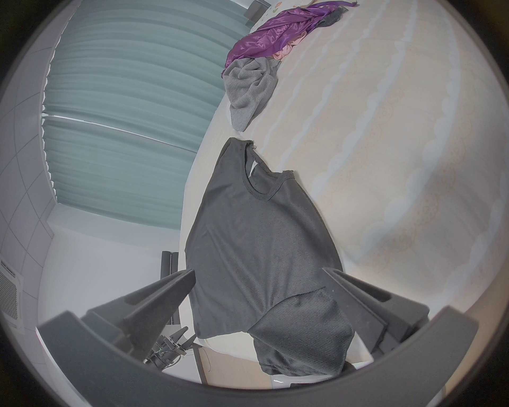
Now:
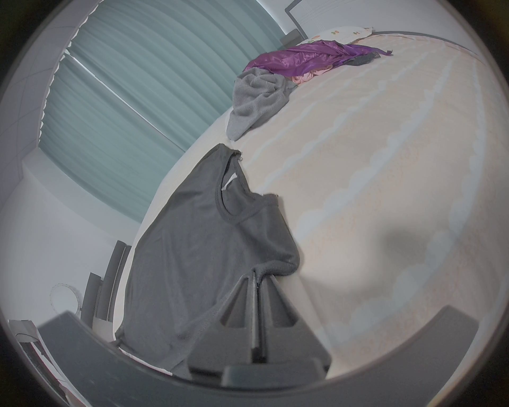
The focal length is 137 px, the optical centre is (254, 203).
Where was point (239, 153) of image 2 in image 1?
[252, 142]
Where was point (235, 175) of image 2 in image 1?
[255, 162]
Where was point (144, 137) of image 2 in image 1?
[154, 153]
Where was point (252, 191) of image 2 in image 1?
[273, 171]
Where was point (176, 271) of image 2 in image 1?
[231, 250]
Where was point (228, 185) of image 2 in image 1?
[253, 172]
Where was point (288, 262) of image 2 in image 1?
[311, 213]
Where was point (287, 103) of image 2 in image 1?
[277, 83]
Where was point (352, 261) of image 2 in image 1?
[353, 202]
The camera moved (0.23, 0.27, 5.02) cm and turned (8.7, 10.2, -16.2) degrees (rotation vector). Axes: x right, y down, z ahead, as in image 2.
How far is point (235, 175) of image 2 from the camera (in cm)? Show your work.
In image 1: (255, 162)
Lens distortion: small
With the camera's turn undone = (255, 162) rotated by (-8.7, -10.2, 16.2) degrees = (239, 182)
Parallax in y = 182 - 175 = 7 px, too small to triangulate
Depth ≈ 21.1 cm
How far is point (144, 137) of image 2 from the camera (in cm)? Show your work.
In image 1: (154, 153)
Lens distortion: too large to triangulate
Depth ≈ 122.2 cm
